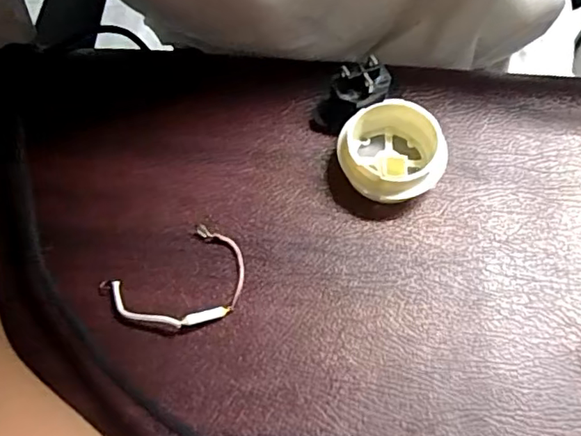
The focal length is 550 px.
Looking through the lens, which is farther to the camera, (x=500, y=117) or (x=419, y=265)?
(x=500, y=117)

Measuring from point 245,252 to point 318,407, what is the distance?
72 mm

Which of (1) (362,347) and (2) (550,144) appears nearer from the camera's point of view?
(1) (362,347)

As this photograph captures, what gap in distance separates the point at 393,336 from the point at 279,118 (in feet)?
0.389

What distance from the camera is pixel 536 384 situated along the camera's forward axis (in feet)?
0.728

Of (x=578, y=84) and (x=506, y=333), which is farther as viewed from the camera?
(x=578, y=84)

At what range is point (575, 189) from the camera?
0.848 ft

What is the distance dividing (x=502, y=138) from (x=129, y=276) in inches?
7.31

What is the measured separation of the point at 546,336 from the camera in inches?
9.04

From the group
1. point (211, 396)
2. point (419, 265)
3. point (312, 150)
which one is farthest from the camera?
point (312, 150)

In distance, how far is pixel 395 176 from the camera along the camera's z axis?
0.235 m

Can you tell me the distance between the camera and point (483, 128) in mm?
271

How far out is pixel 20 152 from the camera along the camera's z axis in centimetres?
24.6

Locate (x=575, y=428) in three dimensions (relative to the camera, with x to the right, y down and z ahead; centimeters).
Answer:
(10.9, 8.1, 21.5)

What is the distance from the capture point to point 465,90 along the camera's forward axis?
0.281 m

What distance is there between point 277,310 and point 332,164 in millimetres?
76

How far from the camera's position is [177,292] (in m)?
0.242

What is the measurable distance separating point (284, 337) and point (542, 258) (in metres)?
0.117

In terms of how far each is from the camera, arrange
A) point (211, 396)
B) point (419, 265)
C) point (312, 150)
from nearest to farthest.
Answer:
1. point (211, 396)
2. point (419, 265)
3. point (312, 150)

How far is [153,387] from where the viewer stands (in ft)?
0.734

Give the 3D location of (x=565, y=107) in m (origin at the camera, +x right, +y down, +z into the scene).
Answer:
(0.135, -0.054, 0.276)

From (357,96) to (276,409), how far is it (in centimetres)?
14.1

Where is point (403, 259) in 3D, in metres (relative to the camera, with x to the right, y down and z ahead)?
(0.050, 0.018, 0.245)
